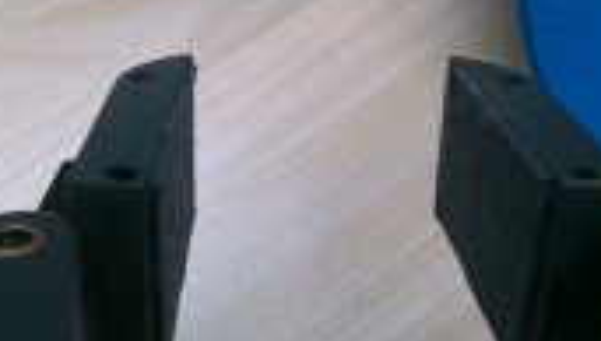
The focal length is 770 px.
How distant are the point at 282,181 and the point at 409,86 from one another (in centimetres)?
4.2

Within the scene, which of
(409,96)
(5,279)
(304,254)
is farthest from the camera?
(409,96)

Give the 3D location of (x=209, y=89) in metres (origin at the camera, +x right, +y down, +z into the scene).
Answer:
(-0.023, -0.020, 0.187)

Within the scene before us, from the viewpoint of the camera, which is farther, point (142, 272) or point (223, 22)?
point (223, 22)

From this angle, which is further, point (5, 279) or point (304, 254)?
point (304, 254)

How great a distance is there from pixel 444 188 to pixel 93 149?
55 millimetres

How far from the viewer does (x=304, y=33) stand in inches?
7.76

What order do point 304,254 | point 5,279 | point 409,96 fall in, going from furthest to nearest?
point 409,96, point 304,254, point 5,279

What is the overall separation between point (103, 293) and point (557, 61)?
0.440 feet

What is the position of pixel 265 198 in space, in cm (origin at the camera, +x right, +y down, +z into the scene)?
(-0.8, 0.6, 17.2)

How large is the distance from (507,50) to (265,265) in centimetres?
8.6

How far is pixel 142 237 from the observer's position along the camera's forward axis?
0.260 feet

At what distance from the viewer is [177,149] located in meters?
0.098

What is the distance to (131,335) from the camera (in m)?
0.084

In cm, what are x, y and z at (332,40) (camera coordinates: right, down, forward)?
(0.8, -3.4, 19.6)

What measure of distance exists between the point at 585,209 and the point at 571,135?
0.012 meters

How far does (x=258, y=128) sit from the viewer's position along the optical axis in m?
0.181

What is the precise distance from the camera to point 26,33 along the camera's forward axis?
19.4 centimetres

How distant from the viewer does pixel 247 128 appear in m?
0.181

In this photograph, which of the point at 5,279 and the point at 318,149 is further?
the point at 318,149

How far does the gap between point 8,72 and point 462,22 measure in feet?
0.385

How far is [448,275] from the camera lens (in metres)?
0.164

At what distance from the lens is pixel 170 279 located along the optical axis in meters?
0.088
